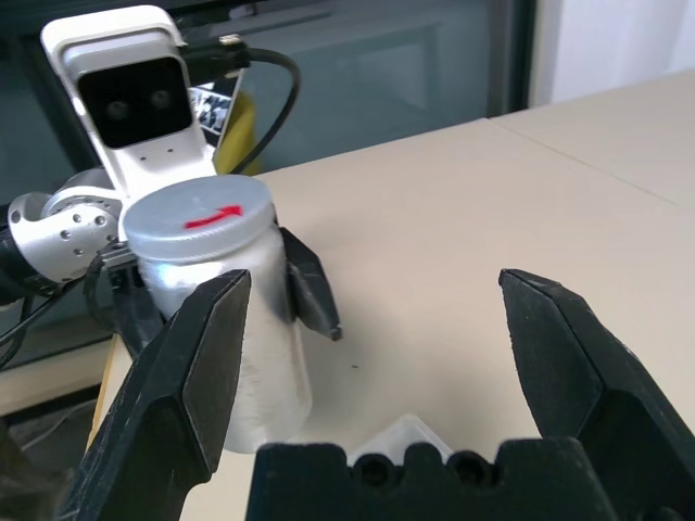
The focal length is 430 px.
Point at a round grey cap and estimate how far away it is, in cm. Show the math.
Position in the image: (197, 219)
Edge pixels: (127, 237), (270, 201)
Size in the image = √((270 − 127)² + (237 − 201)²) = 147 px
Real size ≈ 4.9 cm
Depth = focal length × real size ÷ size in the image = 430 × 4.9 ÷ 147 = 14.3 cm
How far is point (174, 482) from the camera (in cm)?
7.7
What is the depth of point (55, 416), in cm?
117.8
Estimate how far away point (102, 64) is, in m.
0.168
